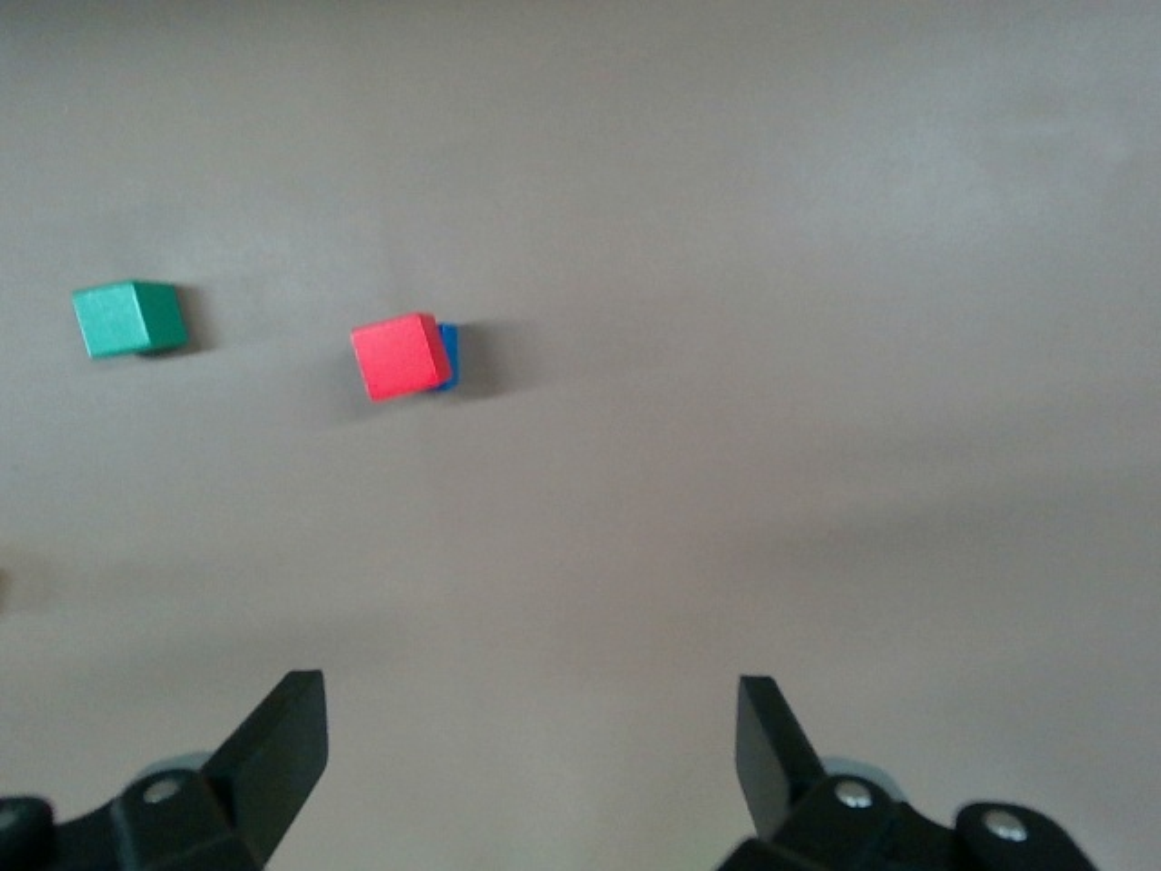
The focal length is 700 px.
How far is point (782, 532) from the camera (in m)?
0.582
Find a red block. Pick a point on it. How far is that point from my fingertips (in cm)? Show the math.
Where the fingertips would meet: pixel (538, 694), depth ≈ 16.4 cm
Red block: pixel (401, 356), depth ≈ 44.4 cm
Forward = object depth - fingertip depth = 44.4 - 16.4 = 28.0 cm
Right of the fingertips ≈ -10.5 cm
Down from the fingertips ≈ -11.1 cm
Total distance = sqrt(forward^2 + right^2 + down^2) = sqrt(28.0^2 + (-10.5)^2 + (-11.1)^2) = 31.9 cm
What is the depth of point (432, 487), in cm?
57.9
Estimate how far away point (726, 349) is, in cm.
56.0
